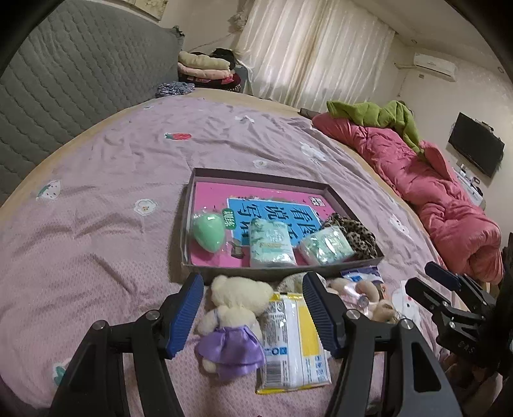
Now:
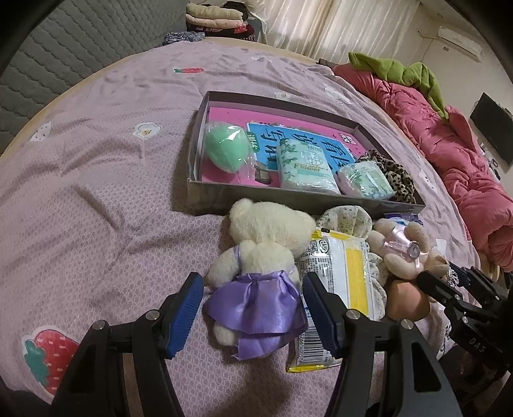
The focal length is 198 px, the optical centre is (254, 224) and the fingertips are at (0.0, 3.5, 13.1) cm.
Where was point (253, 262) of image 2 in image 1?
[226, 320]
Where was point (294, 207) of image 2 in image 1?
[258, 278]
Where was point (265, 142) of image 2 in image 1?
[241, 219]
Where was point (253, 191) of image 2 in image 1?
[227, 270]
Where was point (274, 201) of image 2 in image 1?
[242, 276]
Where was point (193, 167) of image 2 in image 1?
[184, 250]
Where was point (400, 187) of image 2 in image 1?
[360, 244]
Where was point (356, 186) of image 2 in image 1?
[314, 255]
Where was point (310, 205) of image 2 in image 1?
[272, 274]
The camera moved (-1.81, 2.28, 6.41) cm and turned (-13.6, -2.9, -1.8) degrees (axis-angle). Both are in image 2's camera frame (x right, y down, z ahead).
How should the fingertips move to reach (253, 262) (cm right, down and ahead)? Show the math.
Same point in image 1: (226, 320)
Lens distortion: too large to triangulate
Depth ≈ 11.6 cm
Right of the camera = (x - centre x) * depth / focal length = (253 - 254) * 11.6 / 198 = -0.1 cm
Down from the camera = (y - centre y) * depth / focal length = (262 - 224) * 11.6 / 198 = 2.2 cm
From the fingertips = (right, down, depth) - fingertips = (-0.1, 2.2, 11.6) - (0.0, 3.5, 13.1) = (-0.1, -1.3, -1.5) cm
Would the fingertips close on that exact spot? maybe
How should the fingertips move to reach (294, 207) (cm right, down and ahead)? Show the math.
Same point in image 1: (258, 278)
Lens distortion: small
With the camera's turn undone = (258, 278) rotated by (13.6, 2.9, 1.8) degrees = (267, 230)
Shift in x = 267 - 294 = -27 px
Pixels from centre = 267 - 254 = 13 px
Depth = (focal length * move right - pixels from centre * move ahead) / shift = (198 * (-1.81) - 13 * 6.41) / (-27) = (-358.38 - 83.33) / (-27) = -441.71 / (-27) = 16.4 cm
Right of the camera = (x - centre x) * depth / focal length = (294 - 254) * 16.4 / 198 = 3.3 cm
Down from the camera = (y - centre y) * depth / focal length = (207 - 224) * 16.4 / 198 = -1.4 cm
From the fingertips = (right, down, depth) - fingertips = (3.3, -1.4, 16.4) - (0.0, 3.5, 13.1) = (3.3, -4.9, 3.3) cm
Would the fingertips close on that exact spot? no
